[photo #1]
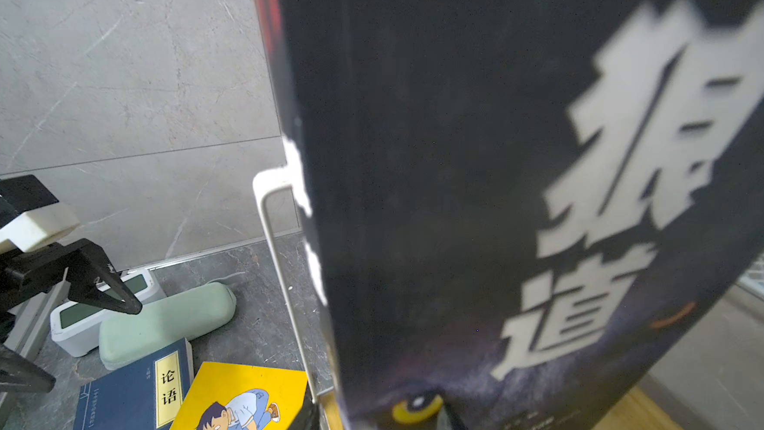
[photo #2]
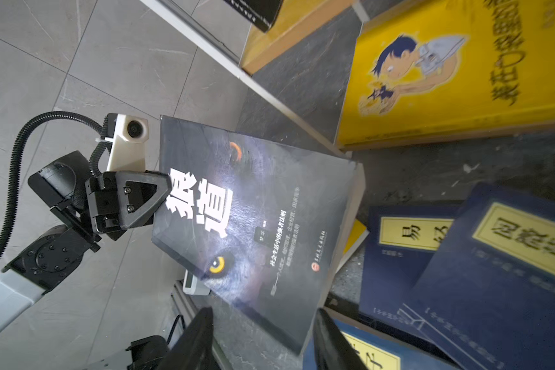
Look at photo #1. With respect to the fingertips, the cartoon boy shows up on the left side of the frame.
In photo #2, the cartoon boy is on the right.
